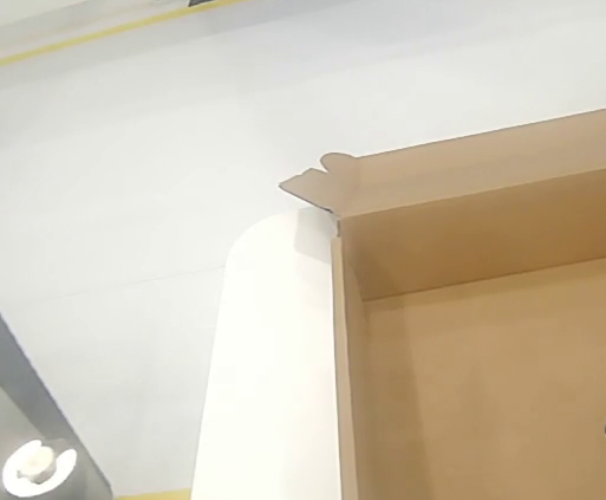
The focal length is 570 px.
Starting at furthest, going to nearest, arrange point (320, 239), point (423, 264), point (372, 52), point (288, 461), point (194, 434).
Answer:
point (372, 52) > point (194, 434) > point (320, 239) > point (423, 264) > point (288, 461)

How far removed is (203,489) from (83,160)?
2.163 metres

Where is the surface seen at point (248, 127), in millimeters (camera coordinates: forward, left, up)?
(2148, 195, 445)

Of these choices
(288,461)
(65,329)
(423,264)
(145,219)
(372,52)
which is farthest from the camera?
(372,52)

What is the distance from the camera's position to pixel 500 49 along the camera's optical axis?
204.8 cm

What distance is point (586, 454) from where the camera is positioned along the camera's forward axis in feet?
0.957

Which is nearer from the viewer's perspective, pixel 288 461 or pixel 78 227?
pixel 288 461

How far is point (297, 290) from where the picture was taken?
453 mm

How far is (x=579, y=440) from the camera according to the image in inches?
11.75

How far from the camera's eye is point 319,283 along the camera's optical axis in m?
0.453

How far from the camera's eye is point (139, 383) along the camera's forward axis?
4.699 feet

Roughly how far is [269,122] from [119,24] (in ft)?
5.182

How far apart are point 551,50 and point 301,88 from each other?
2.988ft

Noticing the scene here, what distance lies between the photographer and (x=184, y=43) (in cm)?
284.6

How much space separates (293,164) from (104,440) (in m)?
1.020

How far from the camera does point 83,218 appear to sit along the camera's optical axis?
202.3 cm

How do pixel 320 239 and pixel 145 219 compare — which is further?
pixel 145 219

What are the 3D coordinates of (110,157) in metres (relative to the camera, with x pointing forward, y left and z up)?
(2.258, 0.726, 0.345)

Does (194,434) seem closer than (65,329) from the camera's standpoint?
Yes

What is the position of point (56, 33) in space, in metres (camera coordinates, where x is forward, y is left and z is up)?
(3.375, 1.369, 1.196)

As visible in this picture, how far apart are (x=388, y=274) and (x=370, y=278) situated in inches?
0.52

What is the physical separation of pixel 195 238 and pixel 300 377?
143.2 cm

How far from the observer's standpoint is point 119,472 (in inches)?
49.54
